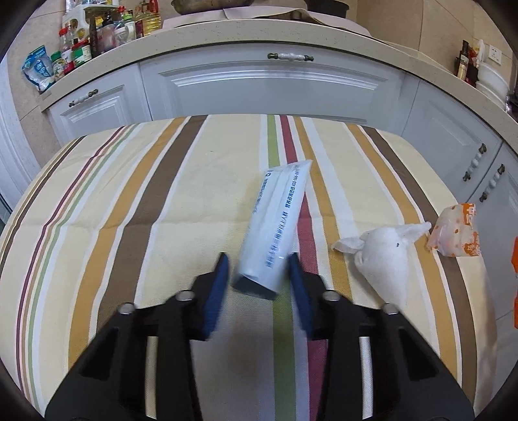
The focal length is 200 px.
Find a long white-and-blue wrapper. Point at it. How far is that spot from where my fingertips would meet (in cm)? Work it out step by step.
Where the fingertips would meet: pixel (259, 261), depth ~ 13.1 cm
Long white-and-blue wrapper: pixel (268, 240), depth ~ 11.8 cm
Ahead = object depth - fingertip depth = 11.8 - 13.1 = -1.3 cm
Right of the fingertips ~ 0.6 cm
Down from the fingertips ~ -1.6 cm
Total distance = sqrt(ahead**2 + right**2 + down**2) = sqrt((-1.3)**2 + 0.6**2 + (-1.6)**2) = 2.1 cm
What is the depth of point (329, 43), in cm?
35.0
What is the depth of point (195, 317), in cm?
6.9
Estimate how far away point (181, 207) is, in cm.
16.3
